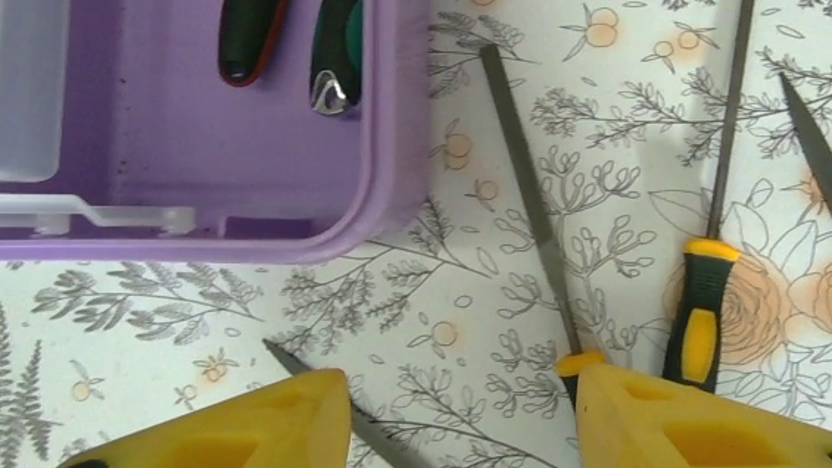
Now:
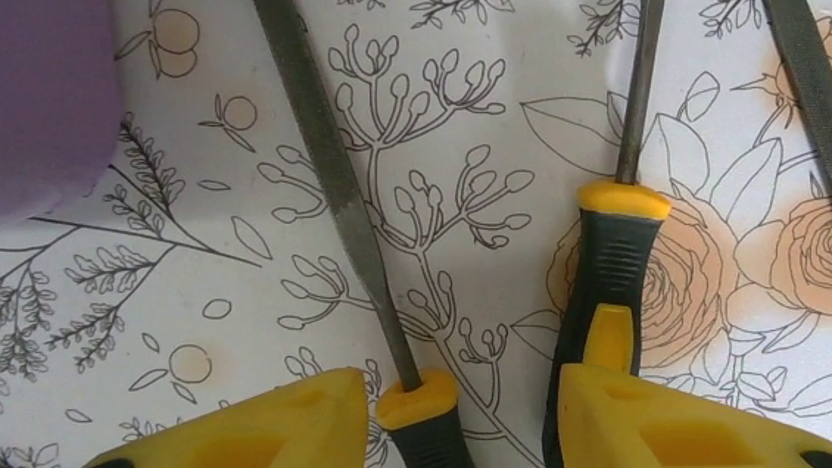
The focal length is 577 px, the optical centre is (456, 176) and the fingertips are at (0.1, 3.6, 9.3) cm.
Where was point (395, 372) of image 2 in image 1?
[568, 347]
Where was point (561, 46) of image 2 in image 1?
[673, 161]
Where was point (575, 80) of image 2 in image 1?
[681, 180]
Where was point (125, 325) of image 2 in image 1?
[410, 307]
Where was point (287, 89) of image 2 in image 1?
[517, 177]
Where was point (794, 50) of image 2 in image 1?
[819, 168]
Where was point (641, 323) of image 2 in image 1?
[723, 331]
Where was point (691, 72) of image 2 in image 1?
[754, 178]
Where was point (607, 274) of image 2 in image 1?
[699, 292]
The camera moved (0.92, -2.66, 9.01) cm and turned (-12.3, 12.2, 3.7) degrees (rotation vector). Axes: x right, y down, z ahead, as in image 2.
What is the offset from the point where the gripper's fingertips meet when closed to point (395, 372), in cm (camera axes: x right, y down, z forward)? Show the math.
In image 1: (568, 347)
Lens distortion: small
Corrected for the turn = (568, 347) rotated by (12.3, -12.2, -3.7) degrees = (448, 213)
Parallax in y = 213 - 372 = -159 px
Pixels from centre = 213 - 176 = 37 px
Depth = (focal length * move down - pixels from centre * move ahead) / parallax = (577 * (-2.66) - 37 * 9.01) / (-159) = (-1534.82 - 333.37) / (-159) = -1868.19 / (-159) = 11.7 cm
Right of the camera = (x - centre x) * depth / focal length = (395 - 456) * 11.7 / 577 = -1.2 cm
Down from the camera = (y - centre y) * depth / focal length = (372 - 176) * 11.7 / 577 = 4.0 cm
Offset = (right, down, depth) - fingertips = (-1.2, 4.0, 11.7) - (0.1, 3.6, 9.3) = (-1.3, 0.4, 2.4) cm
Is that point where the fingertips would close? no
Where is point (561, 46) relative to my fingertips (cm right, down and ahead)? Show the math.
In image 1: (673, 161)
Lens distortion: small
Corrected for the turn = (673, 161) rotated by (12.3, -12.2, -3.7) degrees = (540, 28)
Parallax in x = 540 - 561 = -21 px
Pixels from centre = 540 - 456 = 84 px
Depth = (focal length * move right - pixels from centre * move ahead) / parallax = (577 * 0.92 - 84 * 9.01) / (-21) = (530.84 - 756.84) / (-21) = -226 / (-21) = 10.8 cm
Right of the camera = (x - centre x) * depth / focal length = (561 - 456) * 10.8 / 577 = 2.0 cm
Down from the camera = (y - centre y) * depth / focal length = (46 - 176) * 10.8 / 577 = -2.4 cm
Offset = (right, down, depth) - fingertips = (2.0, -2.4, 10.8) - (0.1, 3.6, 9.3) = (1.9, -6.0, 1.5) cm
Is that point where the fingertips would close? no
